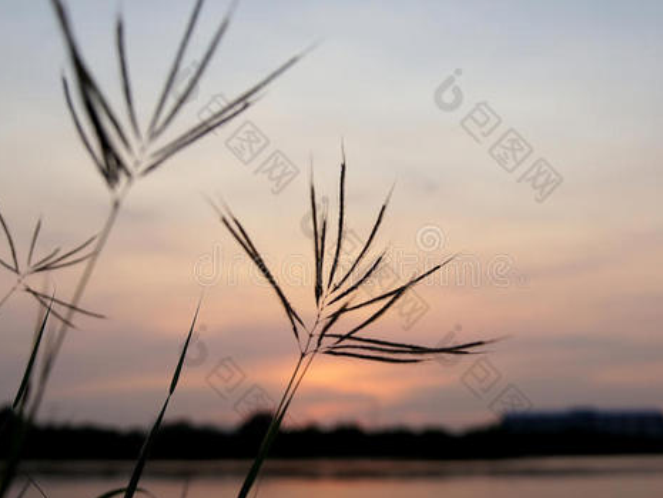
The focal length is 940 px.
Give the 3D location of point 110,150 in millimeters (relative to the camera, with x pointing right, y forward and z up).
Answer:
(-342, 1464, 152)

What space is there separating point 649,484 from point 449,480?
9.26 m

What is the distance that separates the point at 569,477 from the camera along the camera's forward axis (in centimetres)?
4420

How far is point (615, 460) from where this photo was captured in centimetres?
7596

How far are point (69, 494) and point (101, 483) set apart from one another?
6654 millimetres

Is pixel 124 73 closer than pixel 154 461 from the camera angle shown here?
Yes

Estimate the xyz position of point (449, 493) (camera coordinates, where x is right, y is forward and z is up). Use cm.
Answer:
(418, 3296, -862)

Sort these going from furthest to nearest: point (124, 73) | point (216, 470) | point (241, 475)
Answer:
1. point (216, 470)
2. point (241, 475)
3. point (124, 73)

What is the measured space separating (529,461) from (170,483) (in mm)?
46566

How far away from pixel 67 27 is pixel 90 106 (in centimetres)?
14

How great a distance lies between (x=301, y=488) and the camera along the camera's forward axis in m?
39.0

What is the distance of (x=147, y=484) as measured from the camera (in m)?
33.3

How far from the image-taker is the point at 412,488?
36175 millimetres

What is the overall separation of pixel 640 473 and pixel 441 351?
48874mm

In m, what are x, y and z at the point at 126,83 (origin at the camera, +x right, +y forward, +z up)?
(-0.32, 1.46, 0.25)

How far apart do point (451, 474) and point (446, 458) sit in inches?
1115

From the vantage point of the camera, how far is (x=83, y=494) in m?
29.4

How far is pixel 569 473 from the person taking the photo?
49555 millimetres

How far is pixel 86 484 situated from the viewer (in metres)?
35.7

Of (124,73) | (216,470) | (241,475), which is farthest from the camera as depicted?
(216,470)

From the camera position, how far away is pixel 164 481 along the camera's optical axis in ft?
121
